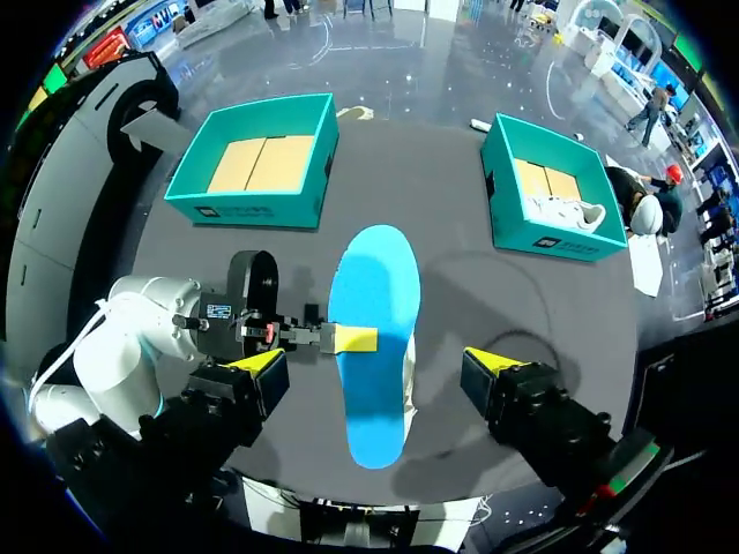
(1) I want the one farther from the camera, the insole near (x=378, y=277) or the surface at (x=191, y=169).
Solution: Probably the surface at (x=191, y=169).
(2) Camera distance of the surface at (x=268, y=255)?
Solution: Somewhere near 23.6 cm.
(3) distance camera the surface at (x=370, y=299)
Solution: Maybe 23.1 cm.
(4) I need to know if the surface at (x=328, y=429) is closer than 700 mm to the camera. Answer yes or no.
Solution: Yes.
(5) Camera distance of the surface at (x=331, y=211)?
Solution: Maybe 53.1 cm.
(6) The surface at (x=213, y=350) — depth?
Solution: About 18.4 cm.
